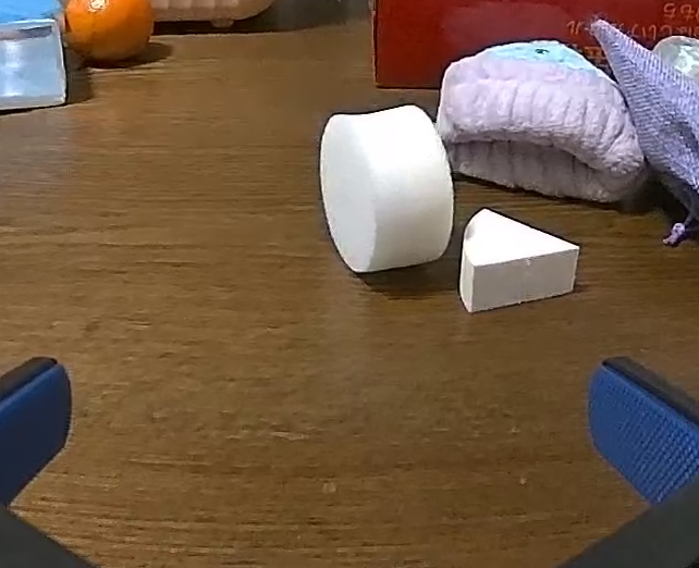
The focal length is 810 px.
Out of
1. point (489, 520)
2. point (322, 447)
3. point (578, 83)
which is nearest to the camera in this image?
point (489, 520)

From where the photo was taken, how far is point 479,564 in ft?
0.653

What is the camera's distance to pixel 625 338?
278 mm

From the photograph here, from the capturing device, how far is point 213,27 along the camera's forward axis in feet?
2.021

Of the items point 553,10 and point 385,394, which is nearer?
point 385,394

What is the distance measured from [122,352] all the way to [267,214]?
0.107 m

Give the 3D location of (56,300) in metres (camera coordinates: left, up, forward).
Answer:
(0.110, -0.008, 0.294)

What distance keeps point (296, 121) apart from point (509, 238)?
0.187 metres

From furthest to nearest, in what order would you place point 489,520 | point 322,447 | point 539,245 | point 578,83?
point 578,83 > point 539,245 > point 322,447 > point 489,520

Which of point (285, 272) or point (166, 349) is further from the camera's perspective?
point (285, 272)

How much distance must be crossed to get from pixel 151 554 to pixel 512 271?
159 millimetres

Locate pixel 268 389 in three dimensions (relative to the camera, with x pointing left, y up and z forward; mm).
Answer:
(25, -33, 256)

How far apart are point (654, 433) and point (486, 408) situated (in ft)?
0.436

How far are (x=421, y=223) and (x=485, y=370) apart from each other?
0.057 metres

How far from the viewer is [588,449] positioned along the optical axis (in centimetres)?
23.3

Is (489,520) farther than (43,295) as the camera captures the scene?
No

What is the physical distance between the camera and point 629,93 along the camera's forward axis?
330mm

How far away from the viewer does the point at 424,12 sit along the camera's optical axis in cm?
46.4

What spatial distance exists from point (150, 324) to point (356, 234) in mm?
81

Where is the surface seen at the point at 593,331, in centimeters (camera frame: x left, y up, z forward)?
(-8.7, -1.8, 28.2)

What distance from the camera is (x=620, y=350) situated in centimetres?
27.3

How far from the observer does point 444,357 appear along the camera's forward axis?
27.1 centimetres

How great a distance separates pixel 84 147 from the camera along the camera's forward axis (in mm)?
413
